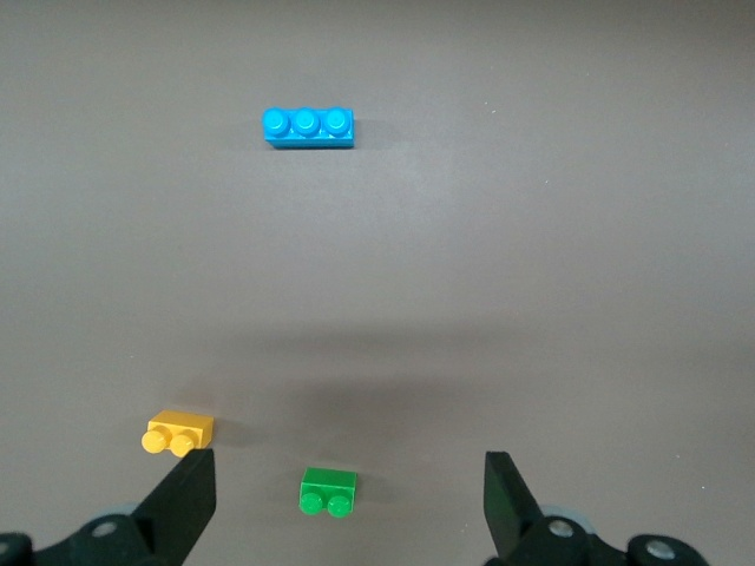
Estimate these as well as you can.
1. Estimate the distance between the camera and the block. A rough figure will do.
519 millimeters
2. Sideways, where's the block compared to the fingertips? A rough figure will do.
Left by 219 millimeters
